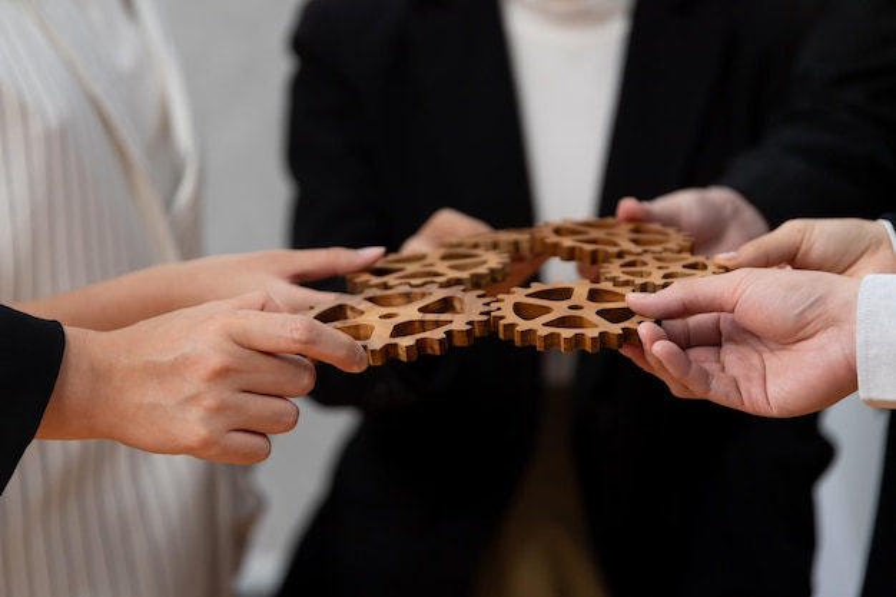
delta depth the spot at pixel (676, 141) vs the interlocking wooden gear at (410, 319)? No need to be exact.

33 cm behind.

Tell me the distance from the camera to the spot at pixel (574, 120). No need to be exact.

Close to 125 cm.

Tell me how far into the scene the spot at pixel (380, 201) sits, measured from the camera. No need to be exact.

Somewhere near 125 cm.

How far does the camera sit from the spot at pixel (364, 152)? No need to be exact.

The spot at pixel (364, 152) sits about 126 cm away.

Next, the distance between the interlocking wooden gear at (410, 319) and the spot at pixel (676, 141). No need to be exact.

About 39 cm.

